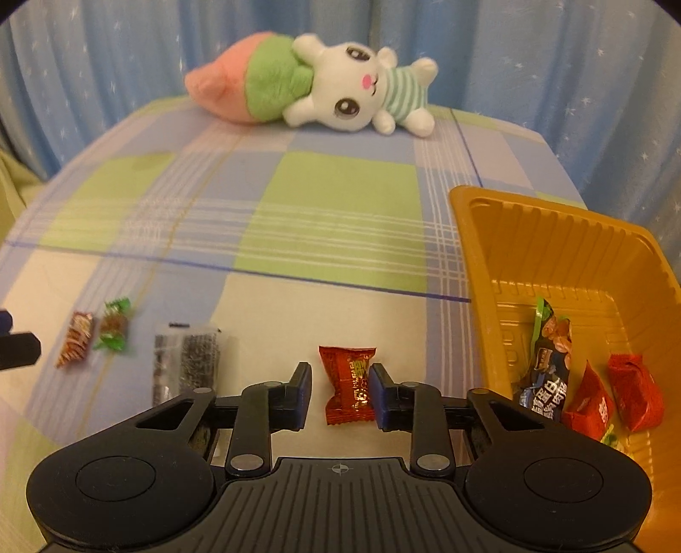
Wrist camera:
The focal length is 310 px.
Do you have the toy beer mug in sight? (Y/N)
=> N
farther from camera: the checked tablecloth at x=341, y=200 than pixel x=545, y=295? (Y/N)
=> Y
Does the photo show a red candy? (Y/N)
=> Y
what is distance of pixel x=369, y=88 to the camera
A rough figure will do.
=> About 32 cm
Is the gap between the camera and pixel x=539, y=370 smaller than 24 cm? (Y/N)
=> Y
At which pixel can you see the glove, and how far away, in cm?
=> No glove in this image
